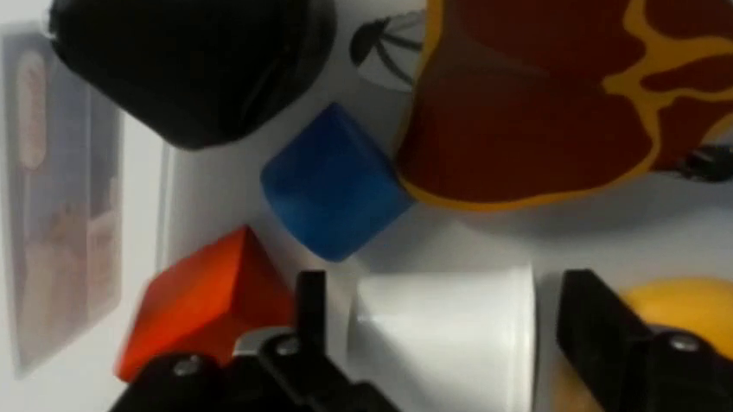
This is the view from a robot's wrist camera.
sensor-to-yellow rounded toy at column 717, row 316 distance (centimeters) ... 16.5
sensor-to-spot at column 118, row 110 distance (centimeters) ... 16.3
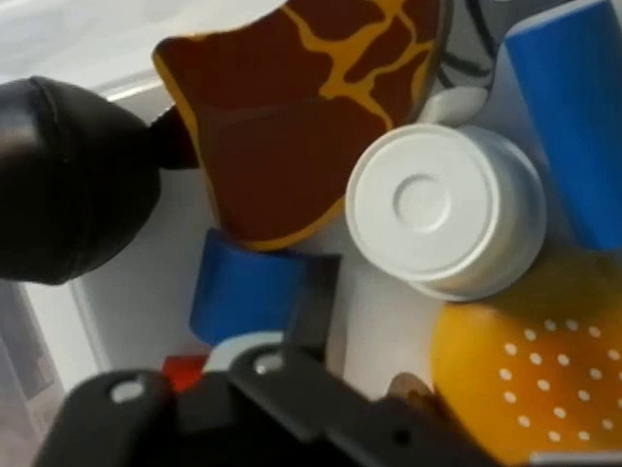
sensor-to-toy bun at column 549, row 387 distance (centimeters) ... 21.3
sensor-to-white cap at column 420, row 204 distance (centimeters) ... 18.4
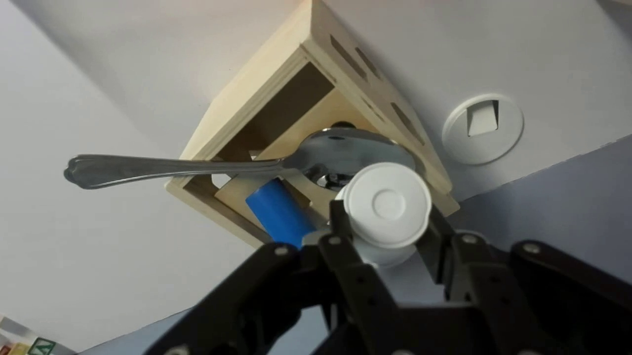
sensor-to-metal spoon at column 242, row 167 distance (centimeters) ... 22.9
sensor-to-blue cylinder at column 279, row 212 distance (centimeters) ... 24.6
